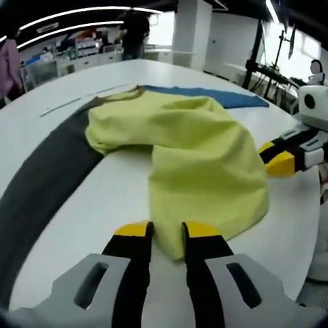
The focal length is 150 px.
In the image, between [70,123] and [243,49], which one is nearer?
[70,123]

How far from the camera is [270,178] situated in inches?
6.54

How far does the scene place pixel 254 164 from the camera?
13.1 cm

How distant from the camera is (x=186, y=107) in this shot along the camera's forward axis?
9.99 inches

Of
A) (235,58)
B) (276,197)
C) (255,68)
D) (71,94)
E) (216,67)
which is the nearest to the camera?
(276,197)

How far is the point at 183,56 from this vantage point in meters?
3.021

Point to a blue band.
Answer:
(235, 99)

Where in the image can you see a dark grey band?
(37, 198)

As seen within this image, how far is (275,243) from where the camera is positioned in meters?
0.104

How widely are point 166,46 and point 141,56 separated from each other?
2.758 metres

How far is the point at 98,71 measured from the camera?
0.583m

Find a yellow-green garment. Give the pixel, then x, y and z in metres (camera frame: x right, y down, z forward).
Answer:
[201, 157], at (0.033, -0.006, 0.127)

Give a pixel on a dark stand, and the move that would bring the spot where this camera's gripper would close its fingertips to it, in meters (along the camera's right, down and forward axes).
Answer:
[252,61], offset (0.483, -0.598, 0.401)

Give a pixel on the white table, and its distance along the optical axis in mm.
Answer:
(99, 219), 122 mm

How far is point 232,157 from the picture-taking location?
0.127 metres

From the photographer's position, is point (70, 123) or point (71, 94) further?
point (71, 94)

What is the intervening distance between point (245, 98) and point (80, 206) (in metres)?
0.522

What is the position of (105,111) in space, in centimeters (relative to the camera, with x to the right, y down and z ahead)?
(-9.8, -8.7, 21.8)

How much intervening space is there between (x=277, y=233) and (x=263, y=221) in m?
0.024

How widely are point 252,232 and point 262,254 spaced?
1.08 inches

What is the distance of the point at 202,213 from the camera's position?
0.414ft

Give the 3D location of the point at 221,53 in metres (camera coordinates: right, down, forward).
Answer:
(1.809, -3.506, 3.364)
